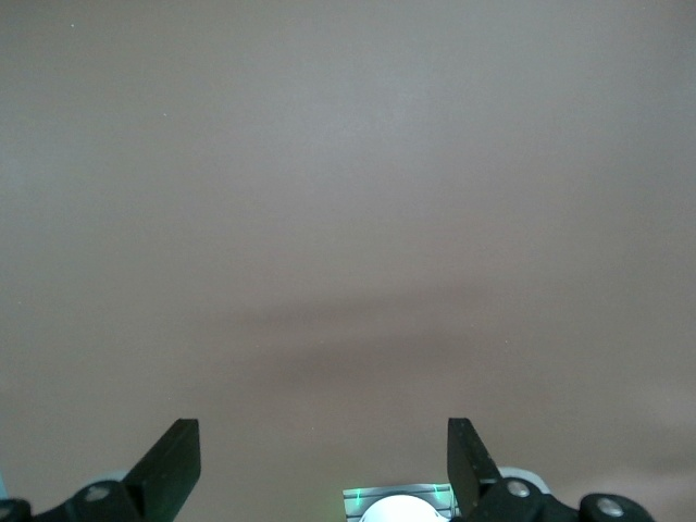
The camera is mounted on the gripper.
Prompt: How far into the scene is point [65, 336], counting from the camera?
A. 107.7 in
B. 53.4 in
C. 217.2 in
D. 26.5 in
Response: D.

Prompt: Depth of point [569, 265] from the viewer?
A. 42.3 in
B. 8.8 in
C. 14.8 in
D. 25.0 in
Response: D.

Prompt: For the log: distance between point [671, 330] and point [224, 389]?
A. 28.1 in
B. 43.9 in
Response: A.

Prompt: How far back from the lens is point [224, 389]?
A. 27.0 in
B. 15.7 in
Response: A.

